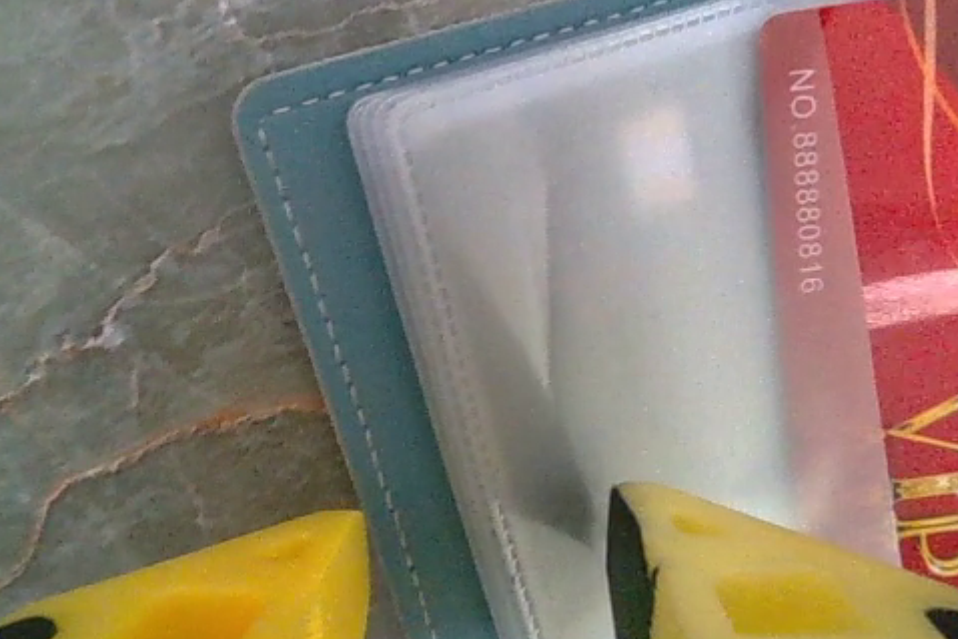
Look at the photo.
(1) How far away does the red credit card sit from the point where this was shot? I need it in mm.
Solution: 90
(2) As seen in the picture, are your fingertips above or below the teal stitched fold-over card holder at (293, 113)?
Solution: below
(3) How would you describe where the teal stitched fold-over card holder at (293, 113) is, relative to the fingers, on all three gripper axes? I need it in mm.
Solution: 22 left, then 46 up, then 16 forward
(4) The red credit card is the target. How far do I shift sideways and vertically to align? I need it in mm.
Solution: 53 right, then 44 up
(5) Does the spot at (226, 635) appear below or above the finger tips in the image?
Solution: below
